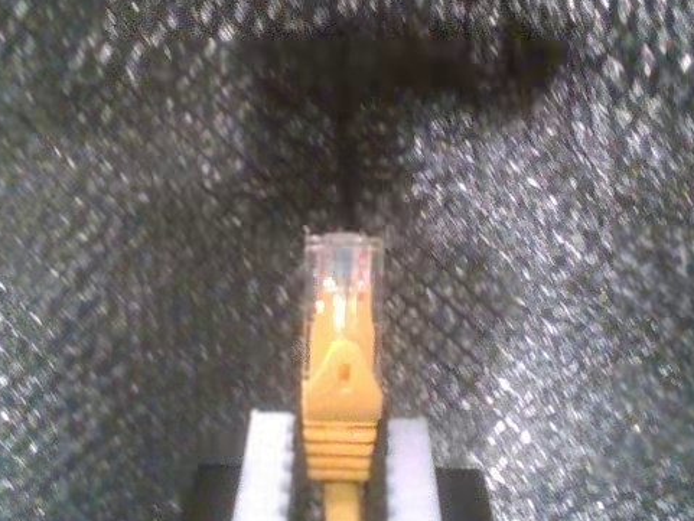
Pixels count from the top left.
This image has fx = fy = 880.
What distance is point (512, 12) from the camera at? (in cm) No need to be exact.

32 cm.

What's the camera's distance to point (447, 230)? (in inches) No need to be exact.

13 in.

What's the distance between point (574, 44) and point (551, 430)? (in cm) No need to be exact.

14 cm.

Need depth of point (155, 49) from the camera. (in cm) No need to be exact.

33 cm.

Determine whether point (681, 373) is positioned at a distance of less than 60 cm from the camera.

Yes.

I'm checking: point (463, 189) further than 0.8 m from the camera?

No.

